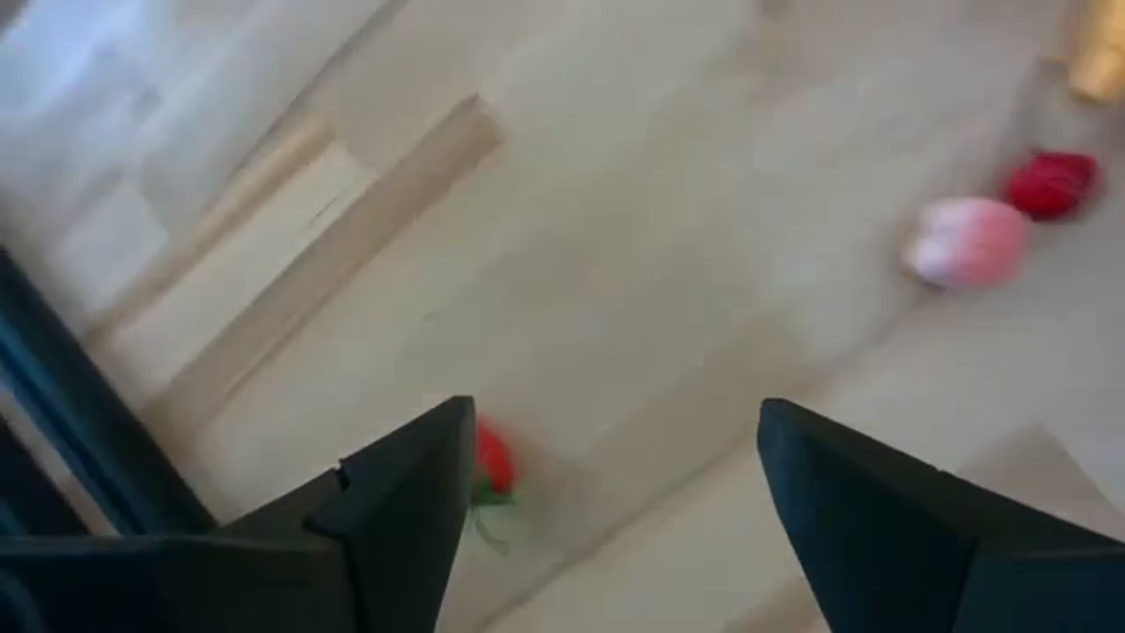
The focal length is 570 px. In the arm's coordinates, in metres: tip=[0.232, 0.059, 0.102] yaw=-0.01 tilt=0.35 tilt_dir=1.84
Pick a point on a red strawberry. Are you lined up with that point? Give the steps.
Red strawberry: at (1052, 183)
Spot straight below the gripper: (623, 369)
Offset right in the image ≈ 0.133 m
Offset up in the image ≈ 0.062 m
Image right, in the arm's axes = (cos(yaw), sin(yaw)) = (cos(-0.01), sin(-0.01)) = (1.000, -0.010)
Image up, in the arm's axes = (-sin(yaw), cos(yaw)) = (0.010, 1.000)
Move = offset right * image right + offset up * image up = 0.133 * (1.000, -0.010) + 0.062 * (0.010, 1.000) = (0.134, 0.061) m
Target = tip + move = (0.232, 0.059) + (0.134, 0.061) = (0.366, 0.120) m
Distance to move = sqrt(0.134^2 + 0.061^2) = 0.147 m
Lined up (within 0.02 m)? 0.147 >= 0.02, so no
